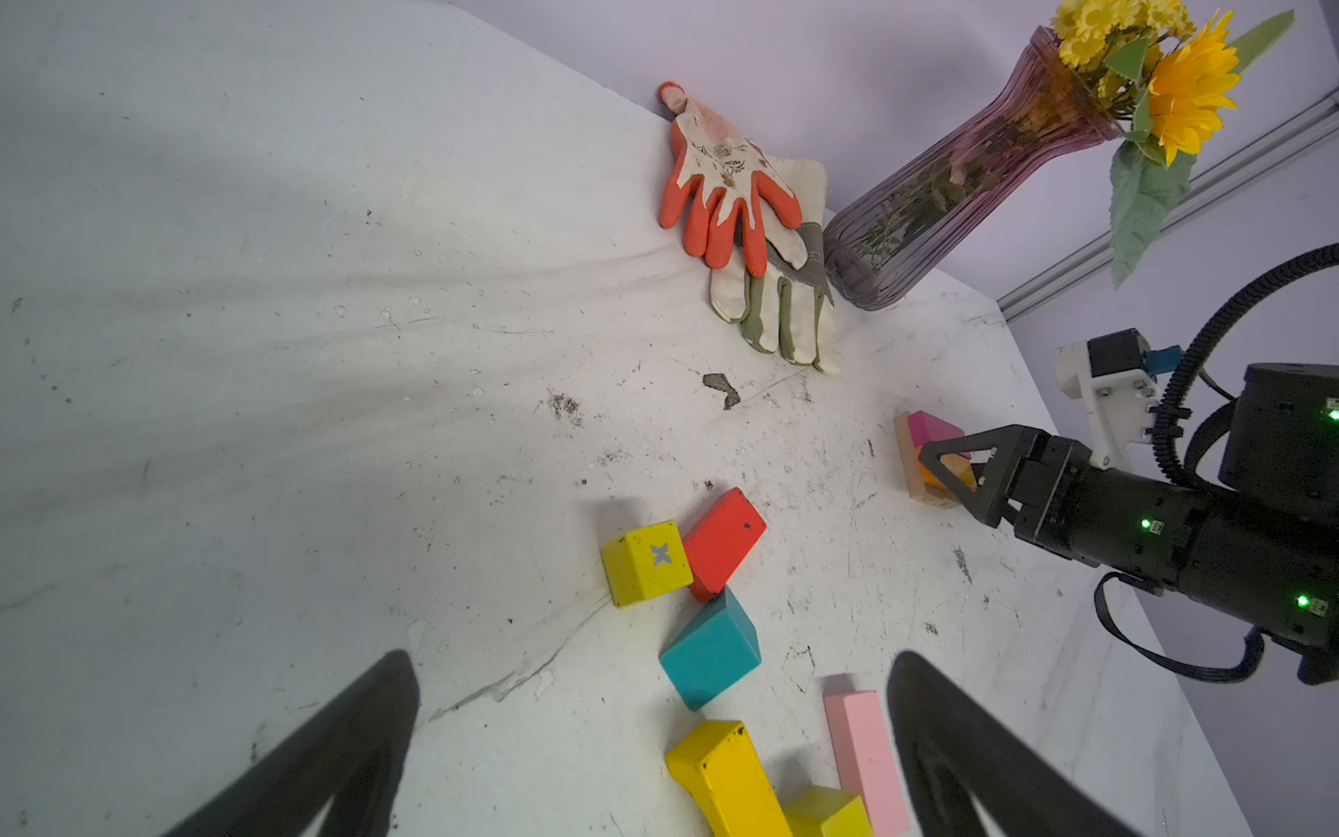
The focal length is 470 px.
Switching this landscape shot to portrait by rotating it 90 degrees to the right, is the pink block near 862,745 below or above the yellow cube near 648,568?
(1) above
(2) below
2
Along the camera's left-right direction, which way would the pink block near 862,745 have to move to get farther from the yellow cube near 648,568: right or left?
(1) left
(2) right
2
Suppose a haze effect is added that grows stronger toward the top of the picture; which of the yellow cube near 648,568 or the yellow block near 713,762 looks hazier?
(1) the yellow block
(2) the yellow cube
2
